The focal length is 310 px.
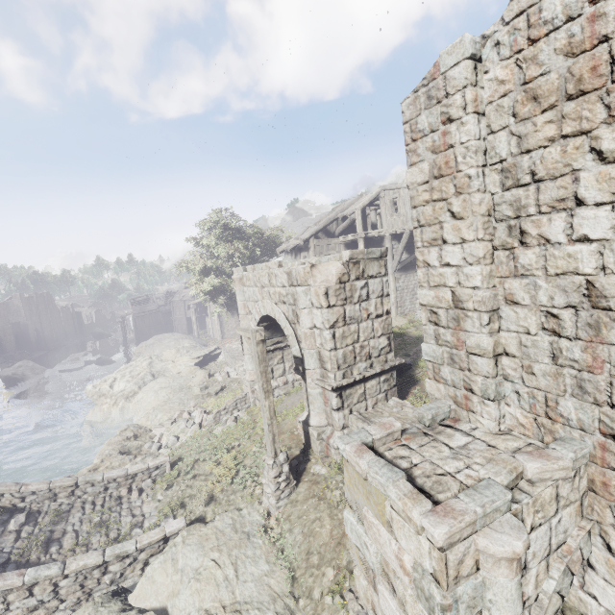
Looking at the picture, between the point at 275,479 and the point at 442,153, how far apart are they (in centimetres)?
836

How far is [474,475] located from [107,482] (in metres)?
12.0

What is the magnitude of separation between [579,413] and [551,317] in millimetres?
1320

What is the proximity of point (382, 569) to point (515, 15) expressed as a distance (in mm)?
7616

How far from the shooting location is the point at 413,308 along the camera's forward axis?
2258 centimetres

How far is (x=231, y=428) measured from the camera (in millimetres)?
13023

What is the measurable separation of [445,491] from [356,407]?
5606 mm

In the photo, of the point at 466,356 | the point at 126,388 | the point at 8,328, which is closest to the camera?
the point at 466,356

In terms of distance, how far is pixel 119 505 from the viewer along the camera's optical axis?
10.2m

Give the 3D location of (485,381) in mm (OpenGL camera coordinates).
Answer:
(2849, -1175, -4914)

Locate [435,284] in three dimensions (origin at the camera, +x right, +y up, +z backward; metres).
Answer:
(2.26, 0.40, -5.42)

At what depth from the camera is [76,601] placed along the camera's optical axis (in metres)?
7.30

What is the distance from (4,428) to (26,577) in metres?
26.1

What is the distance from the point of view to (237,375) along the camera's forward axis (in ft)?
64.1

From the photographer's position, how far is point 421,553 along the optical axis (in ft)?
11.0

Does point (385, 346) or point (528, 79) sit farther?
point (385, 346)

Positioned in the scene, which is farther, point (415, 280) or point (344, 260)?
point (415, 280)

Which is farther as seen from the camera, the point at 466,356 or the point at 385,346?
the point at 385,346

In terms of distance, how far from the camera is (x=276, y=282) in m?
11.0

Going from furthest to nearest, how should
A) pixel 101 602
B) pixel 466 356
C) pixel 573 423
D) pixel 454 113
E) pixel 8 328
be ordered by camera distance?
pixel 8 328
pixel 101 602
pixel 466 356
pixel 454 113
pixel 573 423

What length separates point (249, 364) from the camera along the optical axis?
1435cm

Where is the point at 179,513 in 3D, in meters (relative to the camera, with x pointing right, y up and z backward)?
(-3.99, -6.42, -9.57)

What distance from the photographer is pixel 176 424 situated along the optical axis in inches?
596
